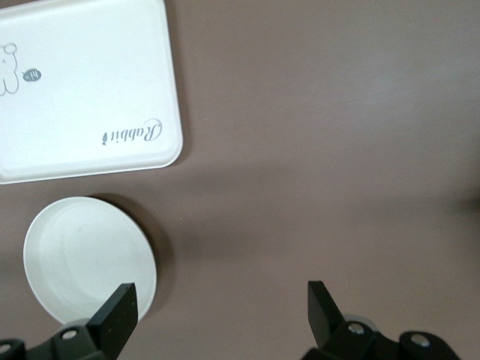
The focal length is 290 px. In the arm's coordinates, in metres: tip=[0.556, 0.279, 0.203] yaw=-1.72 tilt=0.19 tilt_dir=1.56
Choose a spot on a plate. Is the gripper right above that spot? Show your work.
Plate: at (85, 247)
Spot straight below the gripper: (262, 205)
Error right in the image ≈ -0.253 m
Error up in the image ≈ -0.068 m
Image right, in the arm's axes = (cos(yaw), sin(yaw)) = (cos(-1.72), sin(-1.72)) = (-0.149, -0.989)
Image up, in the arm's axes = (-sin(yaw), cos(yaw)) = (0.989, -0.149)
Move = error right * image right + error up * image up = -0.253 * (-0.149, -0.989) + (-0.068) * (0.989, -0.149) = (-0.030, 0.260) m
New position = tip + move = (0.556, 0.279) + (-0.030, 0.260) = (0.526, 0.539) m
Length of the move = sqrt((-0.030)^2 + 0.260^2) = 0.262 m
Lined up (within 0.02 m)? 0.262 >= 0.02, so no
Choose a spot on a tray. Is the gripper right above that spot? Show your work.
Tray: at (88, 103)
Spot straight below the gripper: (262, 205)
Error right in the image ≈ -0.227 m
Error up in the image ≈ 0.133 m
Image right, in the arm's axes = (cos(yaw), sin(yaw)) = (cos(-1.72), sin(-1.72)) = (-0.149, -0.989)
Image up, in the arm's axes = (-sin(yaw), cos(yaw)) = (0.989, -0.149)
Move = error right * image right + error up * image up = -0.227 * (-0.149, -0.989) + 0.133 * (0.989, -0.149) = (0.165, 0.205) m
New position = tip + move = (0.556, 0.279) + (0.165, 0.205) = (0.721, 0.484) m
Length of the move = sqrt(0.165^2 + 0.205^2) = 0.263 m
Lined up (within 0.02 m)? 0.263 >= 0.02, so no
